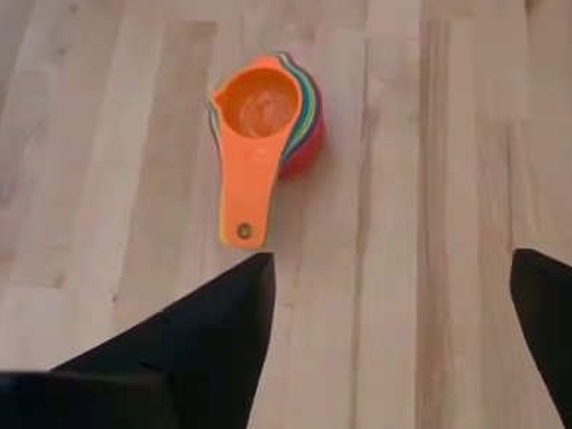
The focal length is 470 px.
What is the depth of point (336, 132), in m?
0.40
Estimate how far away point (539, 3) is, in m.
0.42
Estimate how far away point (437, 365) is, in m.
0.34
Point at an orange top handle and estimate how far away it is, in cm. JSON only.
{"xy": [256, 102], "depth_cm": 34.9}
